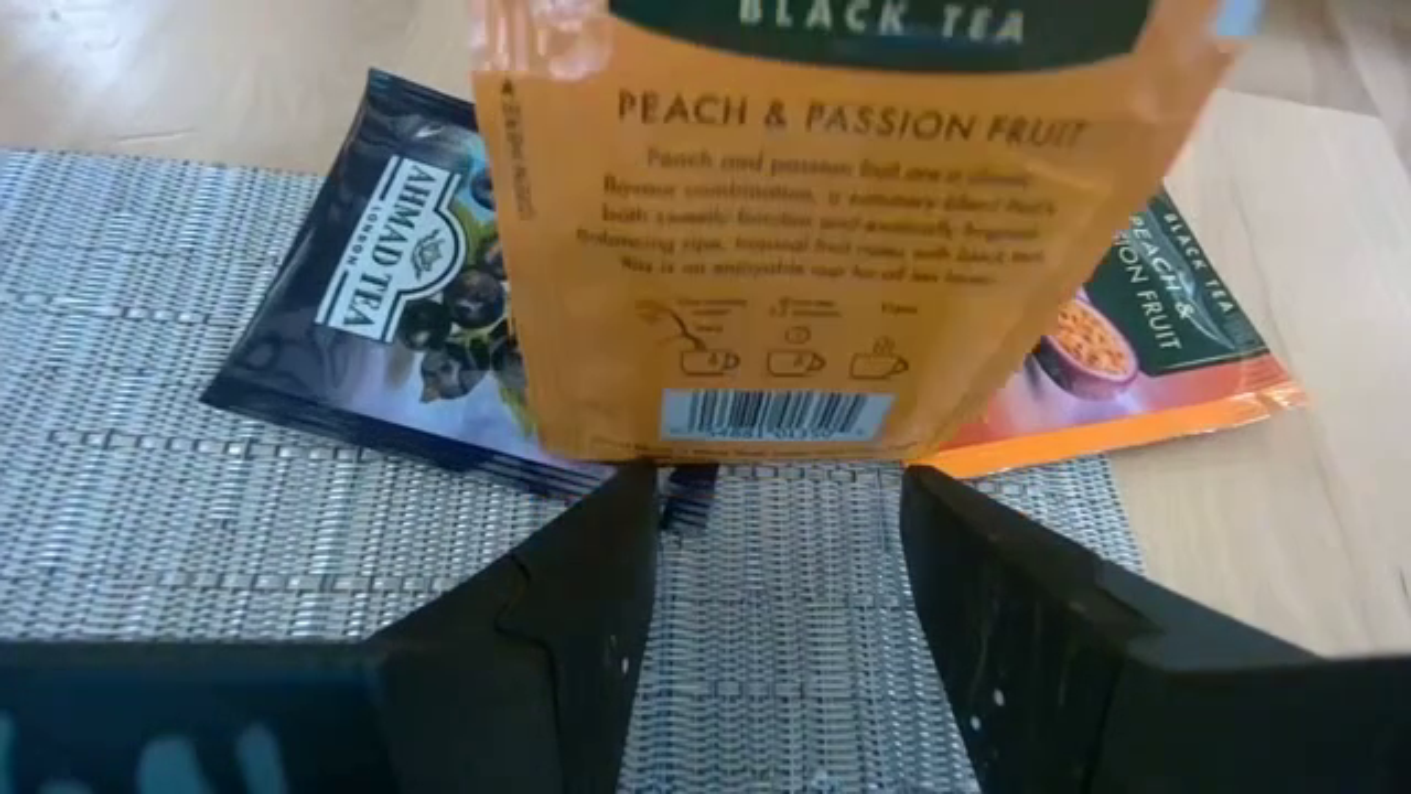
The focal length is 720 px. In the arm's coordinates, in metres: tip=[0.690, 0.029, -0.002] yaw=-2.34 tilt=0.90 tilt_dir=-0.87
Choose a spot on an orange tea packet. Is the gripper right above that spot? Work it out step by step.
Orange tea packet: pixel (847, 210)
Spot straight below the gripper: (772, 520)
Offset right in the image ≈ -0.004 m
Offset up in the image ≈ 0.009 m
Image right, in the arm's axes = (cos(yaw), sin(yaw)) = (cos(-2.34), sin(-2.34)) = (-0.696, -0.718)
Image up, in the arm's axes = (-sin(yaw), cos(yaw)) = (0.718, -0.696)
Move = offset right × image right + offset up × image up = -0.004 × (-0.696, -0.718) + 0.009 × (0.718, -0.696) = (0.009, -0.003) m
Goal = tip + move = (0.690, 0.029) + (0.009, -0.003) = (0.699, 0.026) m
Distance to move = √(0.009² + (-0.003)²) = 0.009 m
Lined up (within 0.02 m)? 0.009 < 0.02, so yes
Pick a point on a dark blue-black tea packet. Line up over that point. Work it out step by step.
Dark blue-black tea packet: pixel (408, 298)
Spot straight below the gripper: (772, 520)
Offset right in the image ≈ -0.059 m
Offset up in the image ≈ 0.032 m
Image right, in the arm's axes = (cos(yaw), sin(yaw)) = (cos(-2.34), sin(-2.34)) = (-0.696, -0.718)
Image up, in the arm's axes = (-sin(yaw), cos(yaw)) = (0.718, -0.696)
Move = offset right × image right + offset up × image up = -0.059 × (-0.696, -0.718) + 0.032 × (0.718, -0.696) = (0.064, 0.020) m
Goal = tip + move = (0.690, 0.029) + (0.064, 0.020) = (0.754, 0.049) m
Distance to move = √(0.064² + 0.020²) = 0.067 m
Lined up before moving (within 0.02 m)? 0.067 ≥ 0.02, so no
